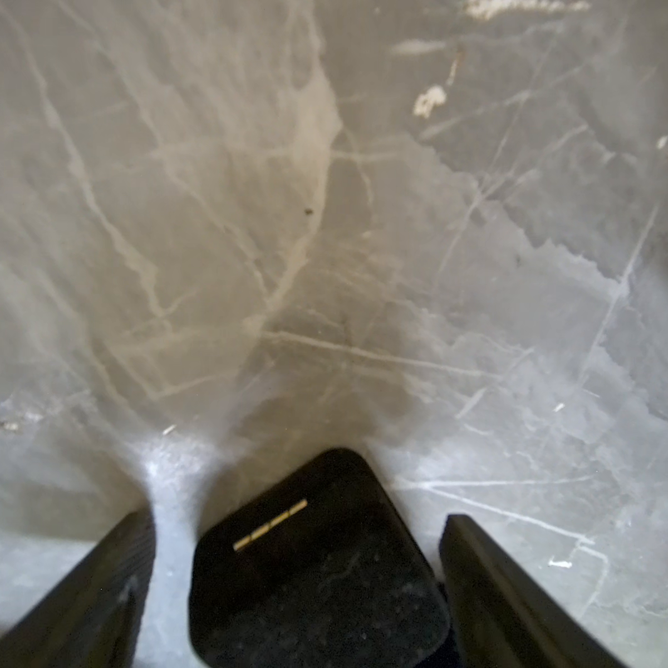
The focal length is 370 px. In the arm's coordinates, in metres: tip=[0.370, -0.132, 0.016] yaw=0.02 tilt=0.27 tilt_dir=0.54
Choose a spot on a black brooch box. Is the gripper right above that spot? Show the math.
Black brooch box: pixel (309, 566)
Spot straight below the gripper: (292, 534)
Offset right in the picture ~ 0.002 m
Offset up in the picture ~ 0.000 m
Picture right, in the arm's axes = (cos(yaw), sin(yaw)) = (cos(0.02), sin(0.02)) = (1.000, 0.020)
Picture up, in the arm's axes = (-sin(yaw), cos(yaw)) = (-0.020, 1.000)
Move = offset right * picture right + offset up * picture up = 0.002 * (1.000, 0.020) + 0.000 * (-0.020, 1.000) = (0.002, 0.000) m
New position = tip + move = (0.370, -0.132) + (0.002, 0.000) = (0.372, -0.132) m
Distance to move = sqrt(0.002**2 + 0.000**2) = 0.002 m
Lined up (within 0.02 m)? 0.002 < 0.02, so yes
